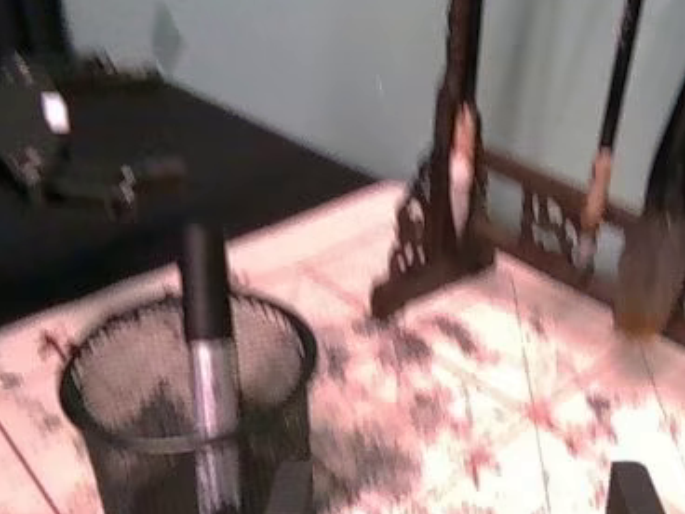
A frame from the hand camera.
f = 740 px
(1) Taking depth into account, what's the distance between the point at (108,0) and the point at (28,53)? A rough figure will do.
Solution: 0.12 m.
(2) The point at (108,0) vs the point at (306,287), which is nearer the lens?
Solution: The point at (306,287).
(3) Work out how far the point at (510,71) is from the camera's viewpoint. A rough figure will do.
Solution: 0.48 m.
(4) Could you estimate how far the point at (28,53) is from the camera? A rough figure will do.
Solution: 0.89 m.
(5) distance the point at (421,67) and the point at (486,228)
A rough figure will do.
Solution: 0.18 m.
